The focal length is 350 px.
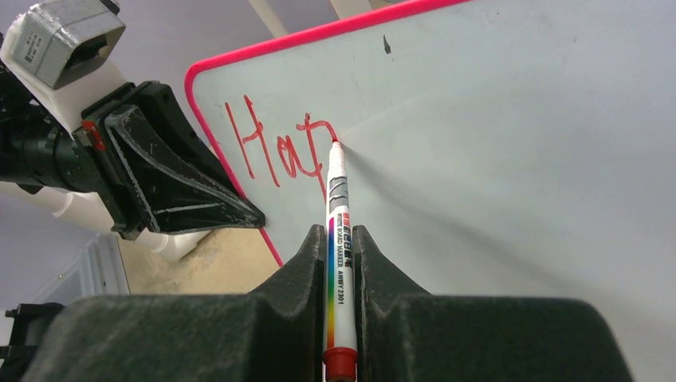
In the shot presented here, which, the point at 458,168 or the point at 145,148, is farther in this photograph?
the point at 145,148

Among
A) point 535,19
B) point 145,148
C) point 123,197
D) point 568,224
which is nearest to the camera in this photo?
point 535,19

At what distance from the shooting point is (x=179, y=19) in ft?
1.86

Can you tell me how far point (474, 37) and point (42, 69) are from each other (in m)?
0.22

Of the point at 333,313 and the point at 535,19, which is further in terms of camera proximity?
the point at 535,19

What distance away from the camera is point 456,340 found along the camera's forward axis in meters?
0.04

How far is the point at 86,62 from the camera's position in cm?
20.0

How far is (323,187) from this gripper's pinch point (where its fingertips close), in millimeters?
90

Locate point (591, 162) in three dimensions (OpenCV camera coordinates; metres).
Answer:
(0.110, -0.015, 0.152)

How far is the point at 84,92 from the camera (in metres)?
0.21

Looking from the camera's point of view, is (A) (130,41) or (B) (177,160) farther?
(A) (130,41)

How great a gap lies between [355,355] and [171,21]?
25.34 inches

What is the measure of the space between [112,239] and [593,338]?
0.80 m

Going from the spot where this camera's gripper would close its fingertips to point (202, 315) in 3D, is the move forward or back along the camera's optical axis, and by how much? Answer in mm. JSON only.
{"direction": "back", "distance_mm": 112}

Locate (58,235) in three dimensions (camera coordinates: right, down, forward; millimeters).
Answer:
(-543, 76, 648)

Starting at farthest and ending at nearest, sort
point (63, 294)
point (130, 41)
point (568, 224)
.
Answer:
point (63, 294) → point (130, 41) → point (568, 224)

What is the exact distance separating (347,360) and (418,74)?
0.414 feet

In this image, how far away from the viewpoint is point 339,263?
0.399 feet

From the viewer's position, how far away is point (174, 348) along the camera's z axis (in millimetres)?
32

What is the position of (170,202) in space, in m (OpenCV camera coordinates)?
(-0.131, 0.005, 0.260)

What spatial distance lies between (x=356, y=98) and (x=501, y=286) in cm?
14.7

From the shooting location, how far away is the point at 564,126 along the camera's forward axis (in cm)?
14.8

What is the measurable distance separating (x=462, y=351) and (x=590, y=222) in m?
0.17

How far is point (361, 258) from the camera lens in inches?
4.63

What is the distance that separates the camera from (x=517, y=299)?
3.5cm

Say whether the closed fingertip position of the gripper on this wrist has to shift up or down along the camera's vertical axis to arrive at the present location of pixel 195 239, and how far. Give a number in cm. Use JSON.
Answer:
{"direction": "down", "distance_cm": 4.5}

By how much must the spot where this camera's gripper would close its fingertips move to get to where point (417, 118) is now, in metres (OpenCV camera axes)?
(0.038, -0.065, 0.026)
